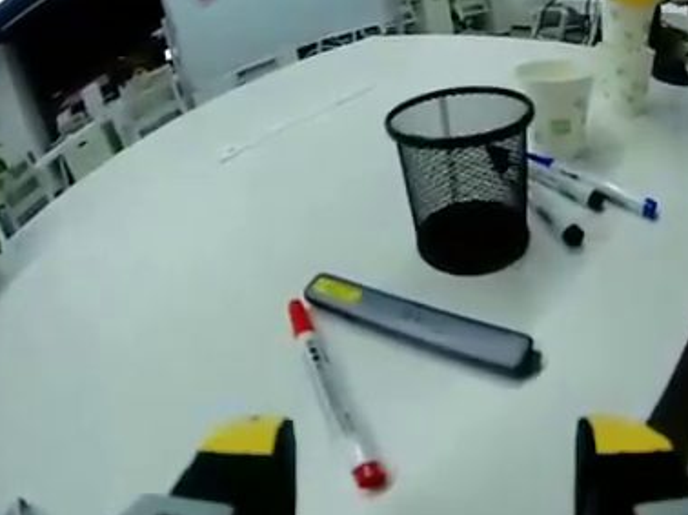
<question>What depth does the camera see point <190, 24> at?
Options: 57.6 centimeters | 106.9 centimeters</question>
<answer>106.9 centimeters</answer>
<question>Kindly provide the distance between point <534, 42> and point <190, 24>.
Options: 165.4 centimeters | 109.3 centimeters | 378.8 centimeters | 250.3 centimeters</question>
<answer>109.3 centimeters</answer>
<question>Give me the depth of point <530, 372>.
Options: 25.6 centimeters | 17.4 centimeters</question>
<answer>17.4 centimeters</answer>
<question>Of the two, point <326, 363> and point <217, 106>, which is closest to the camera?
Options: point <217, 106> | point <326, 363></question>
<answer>point <326, 363></answer>
